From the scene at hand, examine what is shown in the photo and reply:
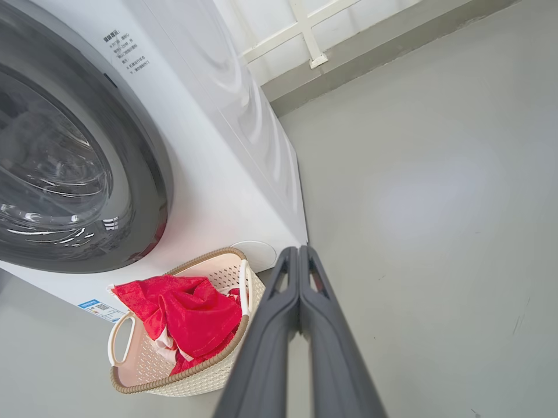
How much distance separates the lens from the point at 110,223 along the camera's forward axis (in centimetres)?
47.9

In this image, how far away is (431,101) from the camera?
30.23 inches

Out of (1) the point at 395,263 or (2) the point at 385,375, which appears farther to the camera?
(1) the point at 395,263

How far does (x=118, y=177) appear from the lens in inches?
16.60

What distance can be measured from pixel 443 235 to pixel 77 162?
63.8 cm

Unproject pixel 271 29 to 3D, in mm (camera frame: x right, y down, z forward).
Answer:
(-31, -702, 1114)

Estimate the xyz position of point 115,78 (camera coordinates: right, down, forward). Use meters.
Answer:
(-0.200, -0.161, 0.352)

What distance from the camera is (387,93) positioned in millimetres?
900

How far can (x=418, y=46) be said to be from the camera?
1005mm

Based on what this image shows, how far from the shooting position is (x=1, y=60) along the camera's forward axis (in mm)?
305

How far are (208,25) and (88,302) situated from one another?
0.679 m

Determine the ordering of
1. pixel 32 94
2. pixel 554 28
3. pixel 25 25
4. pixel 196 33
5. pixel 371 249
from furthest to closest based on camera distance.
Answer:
pixel 554 28, pixel 371 249, pixel 196 33, pixel 32 94, pixel 25 25

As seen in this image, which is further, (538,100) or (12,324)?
(12,324)

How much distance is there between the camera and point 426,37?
993 millimetres

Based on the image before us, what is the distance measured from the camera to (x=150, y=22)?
1.124ft

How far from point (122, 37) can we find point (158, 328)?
0.427 metres

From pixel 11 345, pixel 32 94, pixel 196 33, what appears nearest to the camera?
pixel 32 94

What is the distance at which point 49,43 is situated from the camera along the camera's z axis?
29.1cm

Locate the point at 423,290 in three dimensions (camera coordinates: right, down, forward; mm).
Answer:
(234, 133, 458)

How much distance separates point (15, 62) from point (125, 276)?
445mm

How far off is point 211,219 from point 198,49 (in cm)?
27.9

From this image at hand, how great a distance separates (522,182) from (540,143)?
10.7cm
